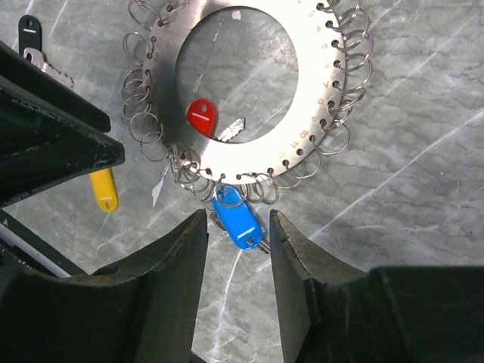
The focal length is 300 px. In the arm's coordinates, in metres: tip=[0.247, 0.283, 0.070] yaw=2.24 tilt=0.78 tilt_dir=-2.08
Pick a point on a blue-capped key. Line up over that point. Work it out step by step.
Blue-capped key: pixel (243, 227)
Going straight down, the gripper lands at: (271, 193)
Gap right in the picture ≈ -0.019 m
Gap up in the picture ≈ -0.024 m
Picture right, in the arm's axes = (cos(yaw), sin(yaw)) = (cos(2.24), sin(2.24)) = (-0.620, 0.784)
Picture up, in the arm's axes = (-sin(yaw), cos(yaw)) = (-0.784, -0.620)
Move = gap right × picture right + gap up × picture up = -0.019 × (-0.620, 0.784) + (-0.024) × (-0.784, -0.620) = (0.031, 0.000) m
Target = tip + move = (0.247, 0.283) + (0.031, 0.000) = (0.278, 0.283) m
Length of the move = √(0.031² + 0.000²) = 0.031 m
Lined up before moving (within 0.02 m)? 0.031 ≥ 0.02, so no
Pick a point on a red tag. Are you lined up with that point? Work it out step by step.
Red tag: pixel (202, 111)
Going straight down, the gripper lands at: (271, 193)
Gap right in the picture ≈ -0.049 m
Gap up in the picture ≈ 0.055 m
Picture right, in the arm's axes = (cos(yaw), sin(yaw)) = (cos(2.24), sin(2.24)) = (-0.620, 0.784)
Picture up, in the arm's axes = (-sin(yaw), cos(yaw)) = (-0.784, -0.620)
Move = gap right × picture right + gap up × picture up = -0.049 × (-0.620, 0.784) + 0.055 × (-0.784, -0.620) = (-0.013, -0.073) m
Target = tip + move = (0.247, 0.283) + (-0.013, -0.073) = (0.234, 0.210) m
Length of the move = √((-0.013)² + (-0.073)²) = 0.074 m
Lined up (within 0.02 m)? 0.074 ≥ 0.02, so no
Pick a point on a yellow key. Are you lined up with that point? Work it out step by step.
Yellow key: pixel (101, 179)
Going straight down, the gripper lands at: (271, 193)
Gap right in the picture ≈ -0.146 m
Gap up in the picture ≈ 0.003 m
Picture right, in the arm's axes = (cos(yaw), sin(yaw)) = (cos(2.24), sin(2.24)) = (-0.620, 0.784)
Picture up, in the arm's axes = (-sin(yaw), cos(yaw)) = (-0.784, -0.620)
Move = gap right × picture right + gap up × picture up = -0.146 × (-0.620, 0.784) + 0.003 × (-0.784, -0.620) = (0.088, -0.116) m
Target = tip + move = (0.247, 0.283) + (0.088, -0.116) = (0.335, 0.167) m
Length of the move = √(0.088² + (-0.116)²) = 0.146 m
Lined up (within 0.02 m)? 0.146 ≥ 0.02, so no
